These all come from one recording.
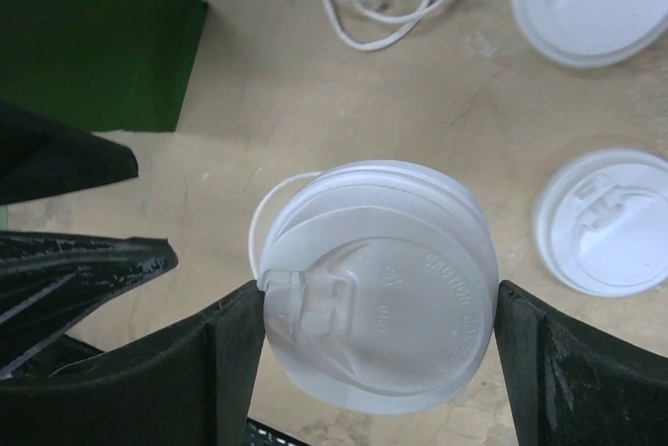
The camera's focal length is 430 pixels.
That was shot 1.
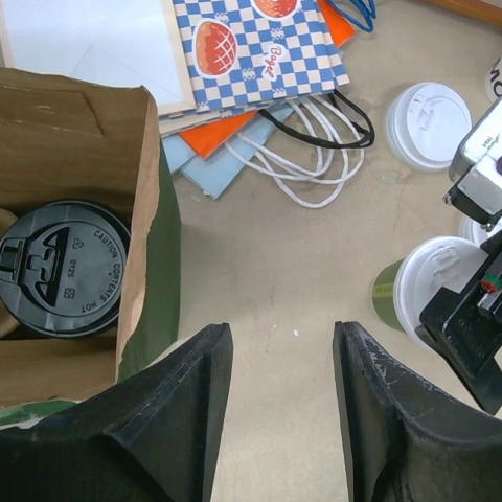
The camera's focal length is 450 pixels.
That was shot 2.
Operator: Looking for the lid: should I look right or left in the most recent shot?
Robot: left
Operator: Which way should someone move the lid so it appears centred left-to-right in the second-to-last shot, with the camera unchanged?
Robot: left
